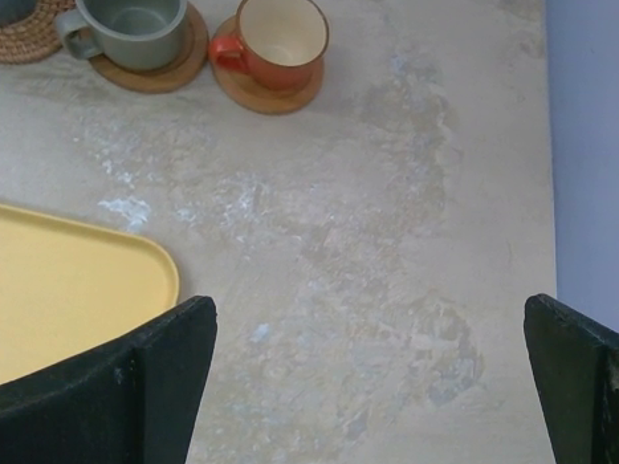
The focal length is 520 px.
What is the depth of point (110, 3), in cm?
36.0
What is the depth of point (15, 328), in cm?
32.4
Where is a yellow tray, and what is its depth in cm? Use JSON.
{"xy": [39, 288], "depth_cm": 33.2}
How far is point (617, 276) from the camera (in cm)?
41.1
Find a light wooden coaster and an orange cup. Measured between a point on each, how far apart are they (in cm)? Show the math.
Light wooden coaster: at (166, 80), depth: about 38.2 cm
Orange cup: at (277, 43), depth: about 38.5 cm
Difference across the image: about 8.7 cm
Depth difference = 38.5 - 38.2 = 0.3 cm
Total distance = sqrt(difference across the image^2 + depth difference^2) = sqrt(8.7^2 + 0.3^2) = 8.7 cm
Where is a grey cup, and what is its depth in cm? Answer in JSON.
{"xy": [130, 13], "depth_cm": 37.6}
